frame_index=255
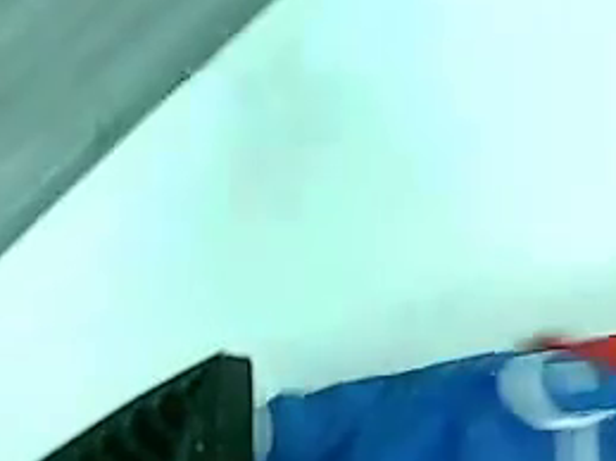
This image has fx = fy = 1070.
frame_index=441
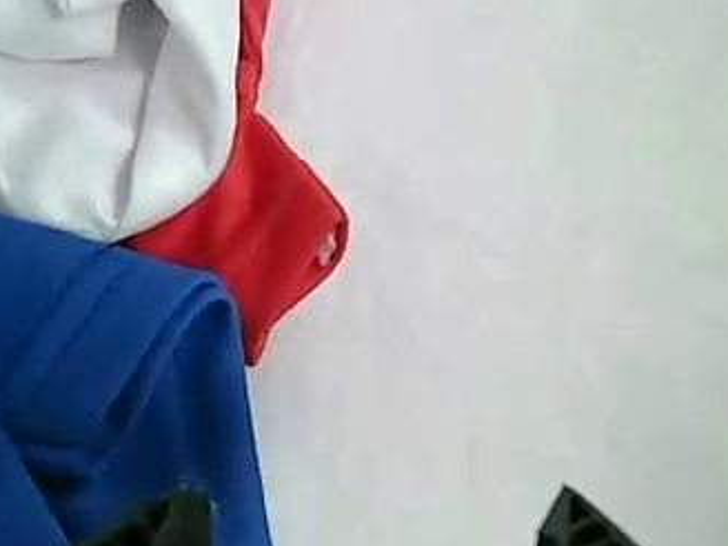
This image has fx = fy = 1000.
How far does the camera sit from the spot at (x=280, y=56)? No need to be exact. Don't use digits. twenty-three centimetres
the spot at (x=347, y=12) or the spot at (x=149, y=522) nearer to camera the spot at (x=149, y=522)
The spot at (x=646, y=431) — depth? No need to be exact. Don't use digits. twenty centimetres
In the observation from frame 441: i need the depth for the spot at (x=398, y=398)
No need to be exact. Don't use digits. twenty centimetres
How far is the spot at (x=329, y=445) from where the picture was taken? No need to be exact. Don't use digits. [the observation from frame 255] thirty-four centimetres
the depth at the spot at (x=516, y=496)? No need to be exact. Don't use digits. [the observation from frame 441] twenty centimetres
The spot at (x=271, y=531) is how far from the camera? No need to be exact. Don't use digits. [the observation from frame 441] nineteen centimetres
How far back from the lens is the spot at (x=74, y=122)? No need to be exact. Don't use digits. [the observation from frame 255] fifty-three centimetres
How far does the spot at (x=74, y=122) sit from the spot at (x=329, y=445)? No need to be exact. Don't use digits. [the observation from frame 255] twenty-six centimetres
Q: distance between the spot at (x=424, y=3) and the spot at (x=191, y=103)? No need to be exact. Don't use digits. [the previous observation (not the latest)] ten centimetres
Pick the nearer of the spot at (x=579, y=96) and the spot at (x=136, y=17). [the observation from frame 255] the spot at (x=579, y=96)
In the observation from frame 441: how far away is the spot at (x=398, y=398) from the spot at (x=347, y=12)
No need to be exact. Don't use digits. nine centimetres
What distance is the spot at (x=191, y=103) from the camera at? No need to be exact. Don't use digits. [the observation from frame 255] forty-two centimetres
